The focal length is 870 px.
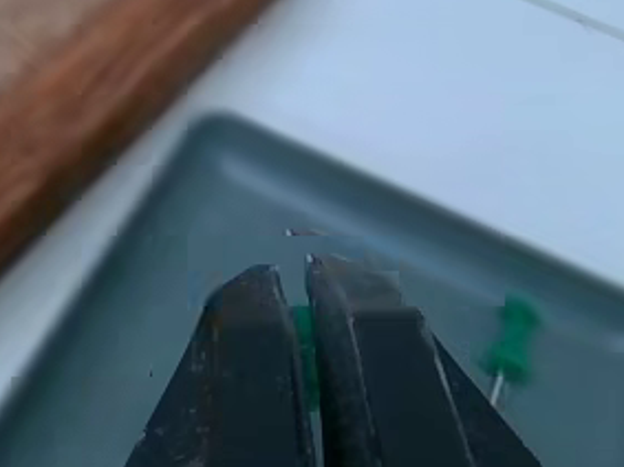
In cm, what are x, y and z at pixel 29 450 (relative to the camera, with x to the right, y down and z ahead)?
(-3.9, 3.0, 11.8)

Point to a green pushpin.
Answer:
(510, 335)

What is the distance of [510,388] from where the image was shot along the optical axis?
14.3 cm

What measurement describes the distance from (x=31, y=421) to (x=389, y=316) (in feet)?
0.210

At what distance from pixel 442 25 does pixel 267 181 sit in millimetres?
59

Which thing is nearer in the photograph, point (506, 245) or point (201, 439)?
point (201, 439)

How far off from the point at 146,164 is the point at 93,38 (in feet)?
0.081

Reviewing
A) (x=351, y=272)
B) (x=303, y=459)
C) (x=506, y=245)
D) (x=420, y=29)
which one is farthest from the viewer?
(x=420, y=29)

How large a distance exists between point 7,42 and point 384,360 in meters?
0.107

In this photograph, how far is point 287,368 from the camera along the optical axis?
2.93 inches

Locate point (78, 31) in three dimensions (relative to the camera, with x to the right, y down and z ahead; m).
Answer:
(-0.042, -0.037, 0.154)

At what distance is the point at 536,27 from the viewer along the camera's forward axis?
192 millimetres

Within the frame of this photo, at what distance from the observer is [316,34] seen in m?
0.176

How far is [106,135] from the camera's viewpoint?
0.146 m

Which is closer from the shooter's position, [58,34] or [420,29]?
[58,34]

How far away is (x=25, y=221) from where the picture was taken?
134 millimetres

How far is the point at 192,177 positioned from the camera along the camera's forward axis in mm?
149

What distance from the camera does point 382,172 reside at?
0.159 meters
